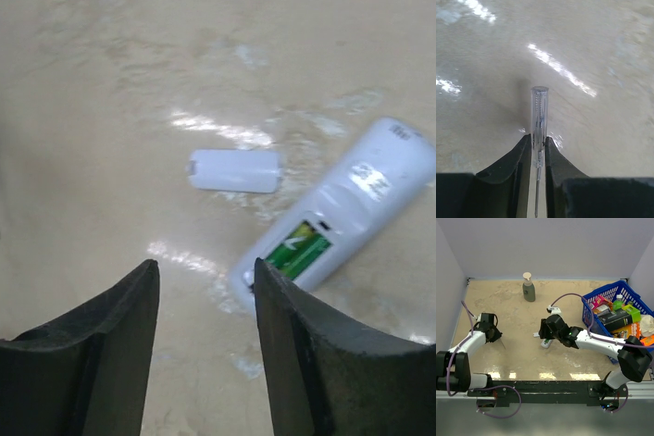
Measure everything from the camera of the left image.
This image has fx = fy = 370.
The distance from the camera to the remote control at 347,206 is 206 mm.
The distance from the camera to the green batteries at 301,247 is 215 mm.
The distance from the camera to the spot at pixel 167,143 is 265 mm.
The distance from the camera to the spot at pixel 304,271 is 217 mm.
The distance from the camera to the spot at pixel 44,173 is 303 mm.
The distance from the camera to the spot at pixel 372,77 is 218 mm.
